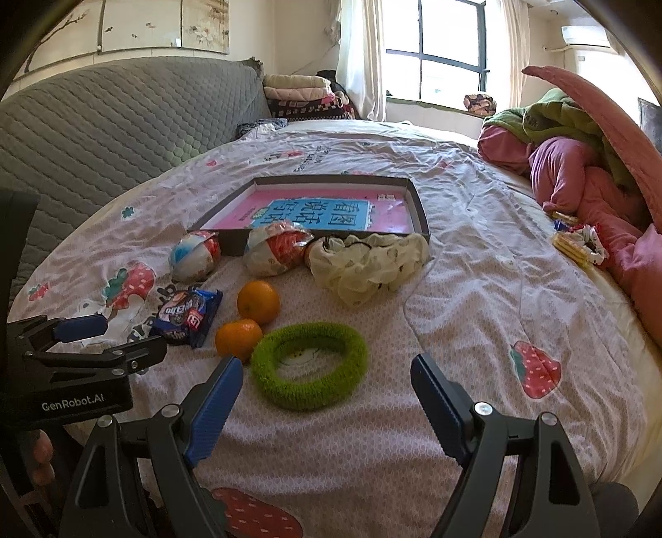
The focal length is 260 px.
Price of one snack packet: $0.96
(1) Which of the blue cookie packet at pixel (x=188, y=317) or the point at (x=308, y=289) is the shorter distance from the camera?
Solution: blue cookie packet at pixel (x=188, y=317)
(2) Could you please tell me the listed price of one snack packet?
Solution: It is $0.96.
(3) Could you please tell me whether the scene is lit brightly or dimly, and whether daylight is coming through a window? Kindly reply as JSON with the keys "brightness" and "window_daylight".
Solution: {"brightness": "bright", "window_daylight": true}
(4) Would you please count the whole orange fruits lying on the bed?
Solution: Two orange fruits.
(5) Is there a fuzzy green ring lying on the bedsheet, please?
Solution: Yes, a fuzzy green ring is lying on the bedsheet.
